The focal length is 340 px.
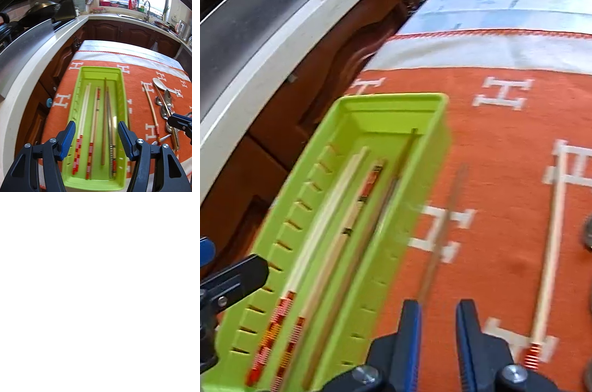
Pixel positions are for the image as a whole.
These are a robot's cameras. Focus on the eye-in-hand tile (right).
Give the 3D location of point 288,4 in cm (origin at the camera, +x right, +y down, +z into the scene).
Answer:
(-16.4, -27.9, 41.2)

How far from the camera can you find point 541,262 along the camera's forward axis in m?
0.201

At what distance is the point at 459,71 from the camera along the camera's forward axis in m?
0.338

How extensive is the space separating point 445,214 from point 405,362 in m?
0.176

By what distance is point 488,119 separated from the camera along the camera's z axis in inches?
11.19

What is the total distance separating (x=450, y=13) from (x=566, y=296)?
0.413 meters

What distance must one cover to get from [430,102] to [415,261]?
129 millimetres

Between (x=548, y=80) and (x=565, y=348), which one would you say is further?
(x=548, y=80)

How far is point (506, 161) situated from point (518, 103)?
6.7 cm

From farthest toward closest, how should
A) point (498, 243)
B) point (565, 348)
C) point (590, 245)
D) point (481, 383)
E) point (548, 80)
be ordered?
1. point (548, 80)
2. point (498, 243)
3. point (590, 245)
4. point (565, 348)
5. point (481, 383)

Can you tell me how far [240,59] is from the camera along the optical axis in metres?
0.377

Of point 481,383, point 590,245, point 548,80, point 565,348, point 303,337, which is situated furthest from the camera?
point 548,80

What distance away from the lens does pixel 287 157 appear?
1.426 ft

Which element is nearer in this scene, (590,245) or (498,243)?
(590,245)

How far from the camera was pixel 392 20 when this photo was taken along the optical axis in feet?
1.767

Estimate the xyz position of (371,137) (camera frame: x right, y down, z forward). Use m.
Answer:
(-0.025, -0.059, 0.333)

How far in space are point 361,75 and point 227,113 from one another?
17.6 cm

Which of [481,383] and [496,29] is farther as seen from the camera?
[496,29]

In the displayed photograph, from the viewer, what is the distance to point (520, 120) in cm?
26.9

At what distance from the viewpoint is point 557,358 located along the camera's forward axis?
0.165m

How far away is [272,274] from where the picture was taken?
272 millimetres

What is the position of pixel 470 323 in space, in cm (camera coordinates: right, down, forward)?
(2.4, 4.1, 10.1)

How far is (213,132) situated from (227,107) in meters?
0.031
